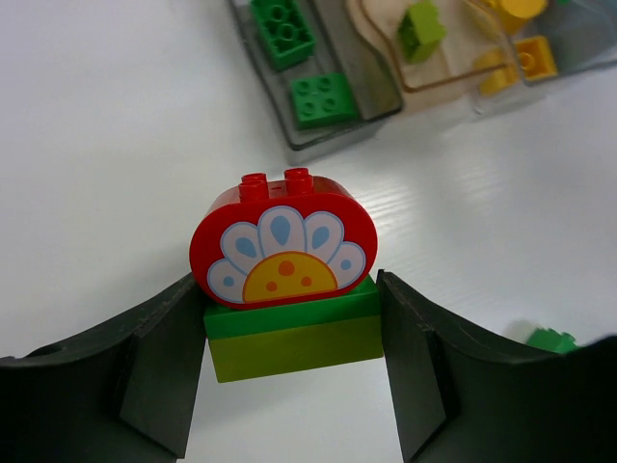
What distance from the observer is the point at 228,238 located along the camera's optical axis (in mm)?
121

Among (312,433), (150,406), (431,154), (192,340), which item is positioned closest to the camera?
(150,406)

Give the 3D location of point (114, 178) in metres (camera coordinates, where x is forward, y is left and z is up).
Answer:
(0.281, 0.148, 0.040)

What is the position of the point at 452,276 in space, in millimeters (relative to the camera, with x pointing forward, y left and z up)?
(302, -113, -36)

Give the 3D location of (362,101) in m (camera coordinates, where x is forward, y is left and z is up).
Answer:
(0.299, -0.040, 0.103)

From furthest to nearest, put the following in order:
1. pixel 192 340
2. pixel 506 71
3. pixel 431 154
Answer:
pixel 431 154, pixel 506 71, pixel 192 340

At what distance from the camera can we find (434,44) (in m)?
0.285

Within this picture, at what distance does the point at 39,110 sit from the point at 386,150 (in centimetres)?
26.6

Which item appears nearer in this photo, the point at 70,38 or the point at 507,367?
the point at 507,367

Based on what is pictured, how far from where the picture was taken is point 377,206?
0.982 feet

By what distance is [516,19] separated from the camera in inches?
11.37

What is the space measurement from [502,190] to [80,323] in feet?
1.128

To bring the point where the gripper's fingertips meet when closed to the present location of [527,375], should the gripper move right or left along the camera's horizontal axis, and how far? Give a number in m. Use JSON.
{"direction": "right", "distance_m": 0.034}

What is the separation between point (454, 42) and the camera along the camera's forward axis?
313 mm

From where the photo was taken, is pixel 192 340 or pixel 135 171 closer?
pixel 192 340

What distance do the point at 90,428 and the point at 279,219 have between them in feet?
0.239

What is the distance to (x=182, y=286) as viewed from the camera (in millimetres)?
123

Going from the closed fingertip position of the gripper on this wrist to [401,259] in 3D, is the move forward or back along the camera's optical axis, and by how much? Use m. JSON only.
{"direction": "forward", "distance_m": 0.150}

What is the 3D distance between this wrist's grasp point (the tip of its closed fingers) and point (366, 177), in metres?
0.170

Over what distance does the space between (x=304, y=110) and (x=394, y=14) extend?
0.123m

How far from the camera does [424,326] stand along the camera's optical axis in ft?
0.292

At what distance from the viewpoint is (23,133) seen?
277 mm

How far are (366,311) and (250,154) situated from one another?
19.3 centimetres

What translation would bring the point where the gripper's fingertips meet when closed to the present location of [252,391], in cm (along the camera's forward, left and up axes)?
(13.2, 3.8, -10.1)

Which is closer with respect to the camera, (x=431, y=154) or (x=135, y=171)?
(x=135, y=171)

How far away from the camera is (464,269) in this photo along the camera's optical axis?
0.994 feet

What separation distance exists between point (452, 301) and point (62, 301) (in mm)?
296
